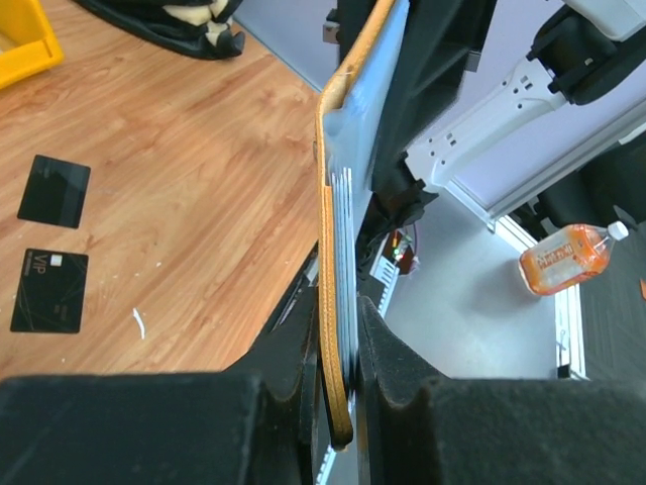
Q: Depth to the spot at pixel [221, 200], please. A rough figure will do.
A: roughly 23 inches
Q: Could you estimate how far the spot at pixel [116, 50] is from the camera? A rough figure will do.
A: roughly 24 inches
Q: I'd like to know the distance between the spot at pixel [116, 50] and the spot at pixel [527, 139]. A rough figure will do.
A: roughly 28 inches
